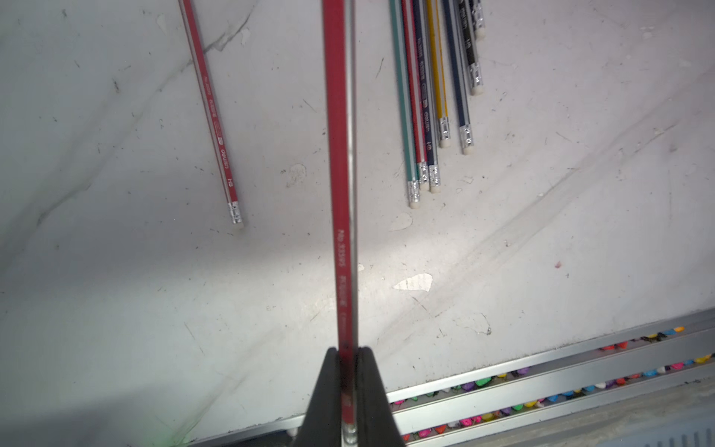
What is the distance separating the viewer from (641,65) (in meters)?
0.183

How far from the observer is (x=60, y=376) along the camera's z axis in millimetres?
198

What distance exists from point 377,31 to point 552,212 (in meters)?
0.182

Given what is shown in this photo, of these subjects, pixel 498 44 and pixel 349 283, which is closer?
pixel 349 283

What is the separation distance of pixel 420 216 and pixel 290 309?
121 millimetres

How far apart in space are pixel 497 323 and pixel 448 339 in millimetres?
41

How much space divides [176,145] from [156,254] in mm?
78

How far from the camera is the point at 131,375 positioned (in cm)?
19.9

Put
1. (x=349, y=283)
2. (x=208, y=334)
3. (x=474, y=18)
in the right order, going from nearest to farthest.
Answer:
(x=349, y=283), (x=474, y=18), (x=208, y=334)

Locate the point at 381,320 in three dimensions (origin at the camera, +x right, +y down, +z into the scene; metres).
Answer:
(0.024, 0.074, 0.199)

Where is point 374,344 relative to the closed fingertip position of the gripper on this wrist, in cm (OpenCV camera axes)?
(1.8, 4.2, 10.5)

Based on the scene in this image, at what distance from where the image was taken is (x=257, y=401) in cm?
20.4

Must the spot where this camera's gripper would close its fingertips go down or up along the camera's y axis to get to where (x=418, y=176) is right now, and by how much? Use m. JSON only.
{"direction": "up", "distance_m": 0.081}

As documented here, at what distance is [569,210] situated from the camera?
0.193m

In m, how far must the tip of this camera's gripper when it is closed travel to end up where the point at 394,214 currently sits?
0.114

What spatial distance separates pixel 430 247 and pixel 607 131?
0.509 feet

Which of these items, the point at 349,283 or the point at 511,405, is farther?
the point at 511,405

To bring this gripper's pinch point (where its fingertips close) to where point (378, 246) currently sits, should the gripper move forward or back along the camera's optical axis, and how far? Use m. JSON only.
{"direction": "forward", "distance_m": 0.097}

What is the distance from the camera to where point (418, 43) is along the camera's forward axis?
17.4 centimetres

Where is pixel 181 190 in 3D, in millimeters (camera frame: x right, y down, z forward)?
(-124, -20, 184)

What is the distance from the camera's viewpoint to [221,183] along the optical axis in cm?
18.4

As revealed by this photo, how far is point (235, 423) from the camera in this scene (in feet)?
0.674

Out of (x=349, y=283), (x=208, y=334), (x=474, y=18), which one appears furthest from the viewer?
(x=208, y=334)

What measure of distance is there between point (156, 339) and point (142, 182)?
0.114 meters

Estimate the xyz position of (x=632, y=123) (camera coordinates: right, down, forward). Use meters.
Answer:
(0.210, -0.068, 0.187)

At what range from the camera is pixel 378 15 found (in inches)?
6.84

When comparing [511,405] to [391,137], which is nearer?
[391,137]
